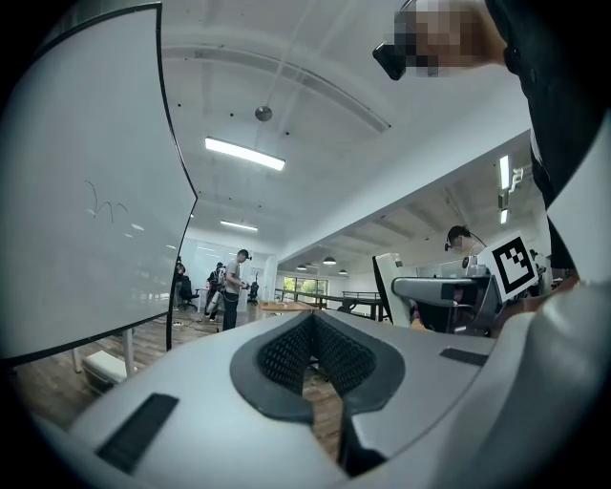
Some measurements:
Quick one: depth of pixel 284,173? Answer in a sentence.
Answer:
I'd estimate 336 centimeters.
Estimate the real-world distance between pixel 331,196 and pixel 284,173. Answer in a sentence.
Answer:
It comes to 132 centimeters.
Depth reading at pixel 329,220? Tell me briefly.
Answer:
Roughly 311 centimeters.
Say whether pixel 331,196 sits closer to the lens than pixel 270,123 does. Return a boolean.
Answer:
False
Would you say pixel 200,188 sits under 290 centimeters away from the camera? Return a boolean.
Answer:
False
Of pixel 208,257 and pixel 209,145, which lies nearer to the camera? Answer in a sentence.
Answer:
Pretty sure it's pixel 209,145.
